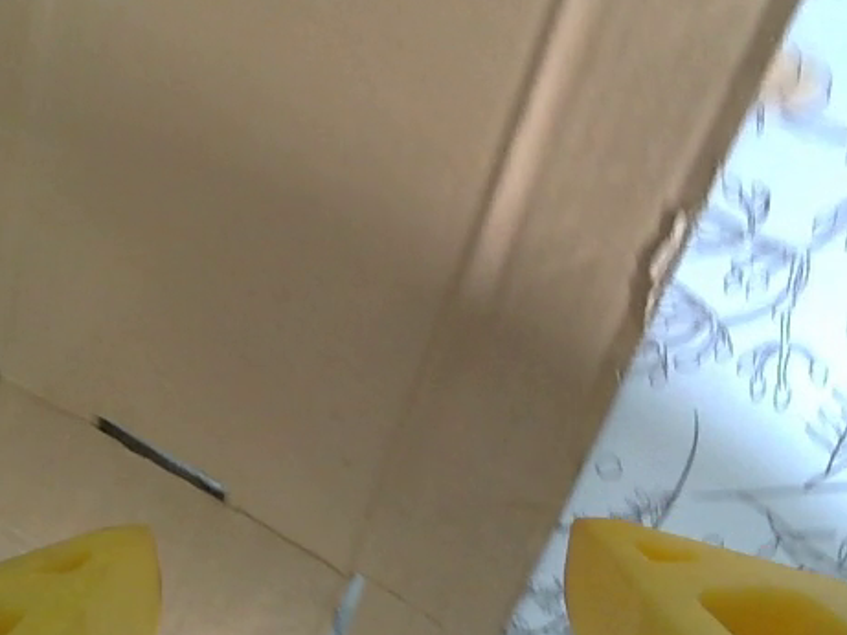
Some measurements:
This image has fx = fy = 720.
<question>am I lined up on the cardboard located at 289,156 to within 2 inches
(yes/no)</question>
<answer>yes</answer>
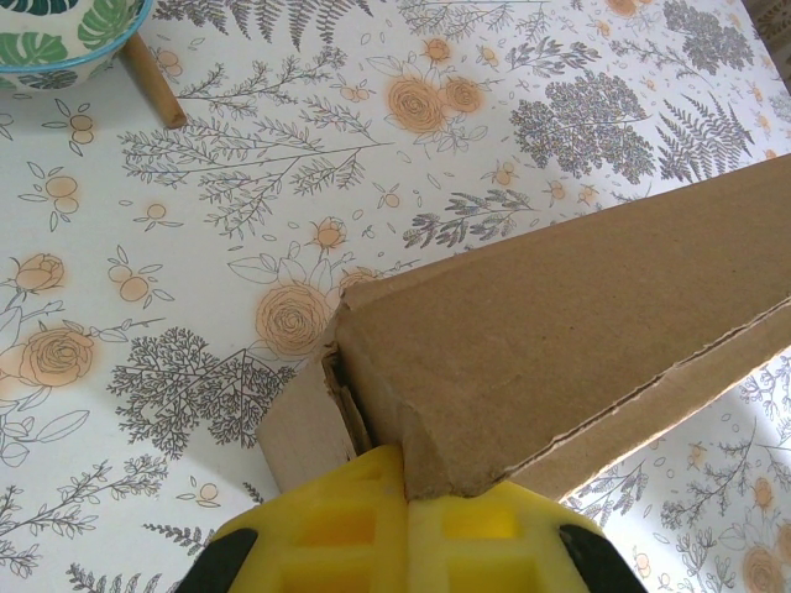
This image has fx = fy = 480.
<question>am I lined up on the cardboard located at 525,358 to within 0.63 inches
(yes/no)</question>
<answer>no</answer>
